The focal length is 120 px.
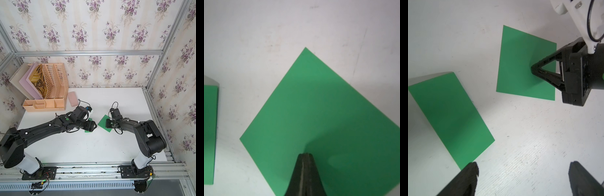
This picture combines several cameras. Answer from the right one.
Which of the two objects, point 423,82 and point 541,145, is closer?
point 423,82

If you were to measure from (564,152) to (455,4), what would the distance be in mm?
315

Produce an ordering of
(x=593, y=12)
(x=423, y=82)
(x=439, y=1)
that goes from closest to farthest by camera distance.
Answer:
(x=593, y=12)
(x=423, y=82)
(x=439, y=1)

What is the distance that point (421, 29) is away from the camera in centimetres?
20.1

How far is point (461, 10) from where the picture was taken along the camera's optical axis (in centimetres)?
21.7

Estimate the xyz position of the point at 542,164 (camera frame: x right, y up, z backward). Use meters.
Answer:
(0.067, -0.115, -0.218)

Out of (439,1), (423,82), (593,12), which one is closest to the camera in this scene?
(593,12)

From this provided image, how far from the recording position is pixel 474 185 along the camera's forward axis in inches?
3.80

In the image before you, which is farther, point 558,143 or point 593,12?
point 558,143

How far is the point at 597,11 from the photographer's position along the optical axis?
0.401ft

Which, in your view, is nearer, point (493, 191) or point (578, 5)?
point (578, 5)

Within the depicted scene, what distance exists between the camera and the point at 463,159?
0.624 ft

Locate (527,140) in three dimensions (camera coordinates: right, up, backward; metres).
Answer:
(0.040, -0.071, -0.217)

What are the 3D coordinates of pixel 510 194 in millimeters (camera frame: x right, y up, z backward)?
(9, -147, -201)

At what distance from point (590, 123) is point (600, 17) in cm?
20.6

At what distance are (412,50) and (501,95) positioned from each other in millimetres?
138

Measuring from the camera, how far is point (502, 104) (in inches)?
8.44

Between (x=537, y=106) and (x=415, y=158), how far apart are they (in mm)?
193

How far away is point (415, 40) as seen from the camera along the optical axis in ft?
0.648

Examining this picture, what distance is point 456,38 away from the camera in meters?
0.210

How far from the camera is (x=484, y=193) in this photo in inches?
7.61

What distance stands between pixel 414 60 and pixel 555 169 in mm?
284

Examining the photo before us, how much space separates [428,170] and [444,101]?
89 mm
